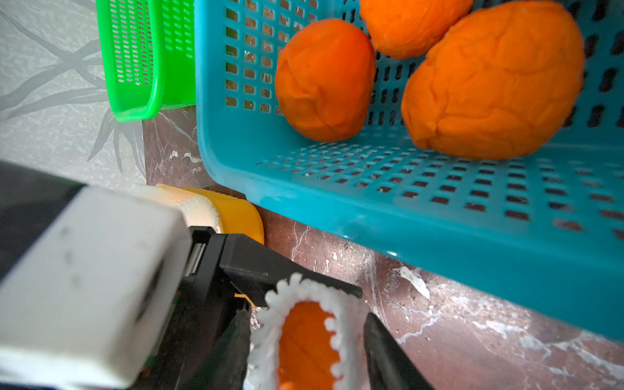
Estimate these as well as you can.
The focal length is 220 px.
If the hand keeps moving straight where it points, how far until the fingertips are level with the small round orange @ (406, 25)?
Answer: Around 7.7 cm forward.
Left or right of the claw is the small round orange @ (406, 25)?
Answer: The small round orange @ (406, 25)? right.
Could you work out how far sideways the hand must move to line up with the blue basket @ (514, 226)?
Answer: Just about 5.9 cm to the right.
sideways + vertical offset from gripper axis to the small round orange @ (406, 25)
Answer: Move 5.2 cm to the right and 11.1 cm up.
